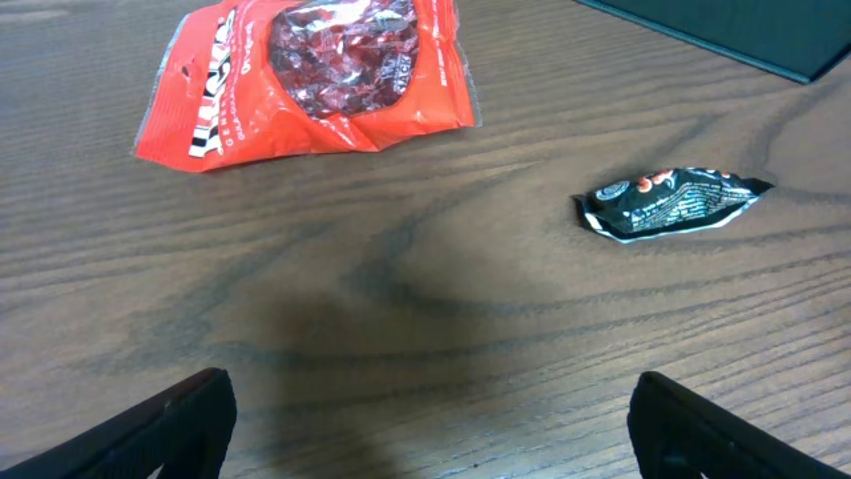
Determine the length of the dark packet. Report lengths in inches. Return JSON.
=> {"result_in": 3.3}
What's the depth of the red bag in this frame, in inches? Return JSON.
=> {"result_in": 8.0}
